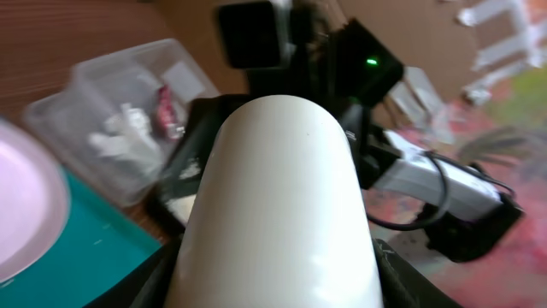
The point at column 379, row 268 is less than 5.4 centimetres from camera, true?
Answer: No
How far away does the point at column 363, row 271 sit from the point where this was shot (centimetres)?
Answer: 6.9 centimetres
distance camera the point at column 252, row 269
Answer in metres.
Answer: 0.061 metres
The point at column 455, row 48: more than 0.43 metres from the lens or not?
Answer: Yes
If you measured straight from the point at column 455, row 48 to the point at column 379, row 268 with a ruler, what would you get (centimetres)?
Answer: 97.6 centimetres
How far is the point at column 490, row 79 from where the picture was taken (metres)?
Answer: 0.849 metres
